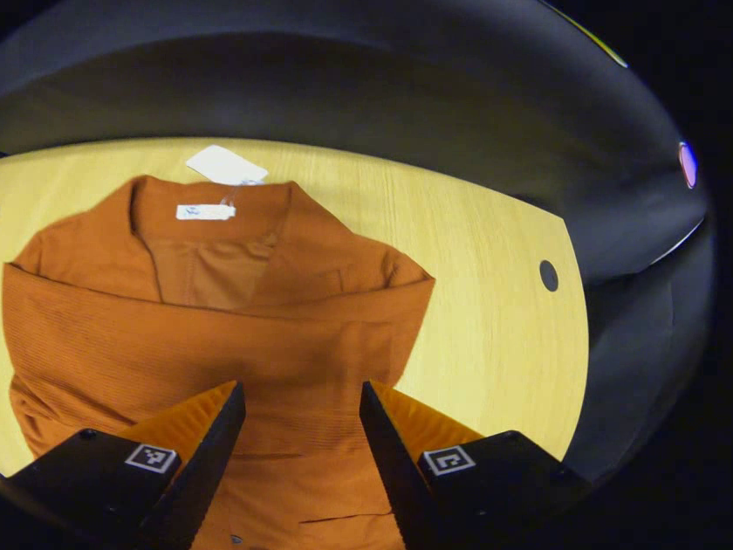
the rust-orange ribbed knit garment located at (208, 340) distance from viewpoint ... 18 centimetres
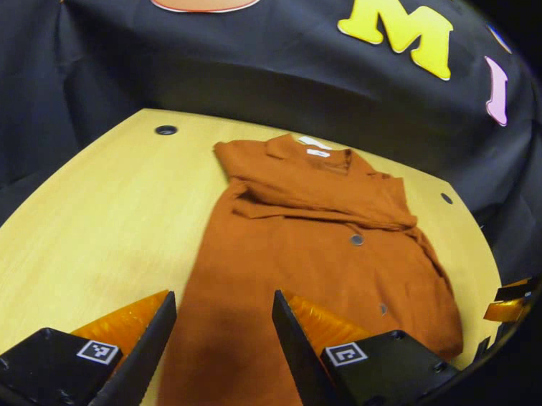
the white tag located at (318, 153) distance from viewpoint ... 52 centimetres
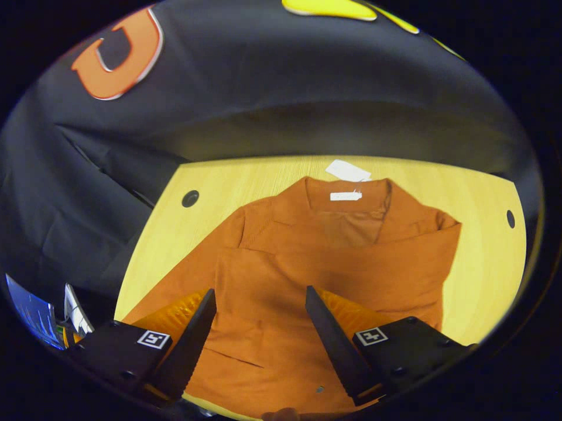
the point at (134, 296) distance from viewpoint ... 32 centimetres
